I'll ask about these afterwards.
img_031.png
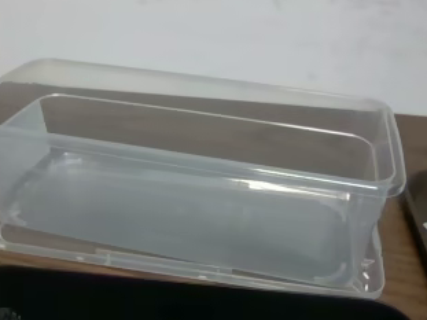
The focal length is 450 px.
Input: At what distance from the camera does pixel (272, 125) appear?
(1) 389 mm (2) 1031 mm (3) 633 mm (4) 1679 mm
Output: 1
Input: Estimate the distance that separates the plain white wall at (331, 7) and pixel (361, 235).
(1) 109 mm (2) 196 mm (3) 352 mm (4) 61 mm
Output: 3
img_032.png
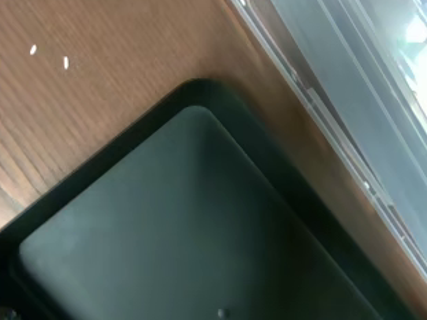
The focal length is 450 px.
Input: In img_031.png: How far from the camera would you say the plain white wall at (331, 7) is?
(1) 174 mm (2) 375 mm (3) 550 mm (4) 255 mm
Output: 3
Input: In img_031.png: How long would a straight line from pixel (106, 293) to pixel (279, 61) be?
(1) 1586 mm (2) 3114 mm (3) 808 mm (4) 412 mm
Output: 4
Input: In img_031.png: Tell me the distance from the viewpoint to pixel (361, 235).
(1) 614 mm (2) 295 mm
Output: 2
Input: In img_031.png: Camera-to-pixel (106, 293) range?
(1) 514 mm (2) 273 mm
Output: 2
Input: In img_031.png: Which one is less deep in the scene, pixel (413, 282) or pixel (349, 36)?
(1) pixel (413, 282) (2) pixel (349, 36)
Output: 1
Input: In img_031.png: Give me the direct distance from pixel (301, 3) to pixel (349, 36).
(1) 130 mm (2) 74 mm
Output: 2
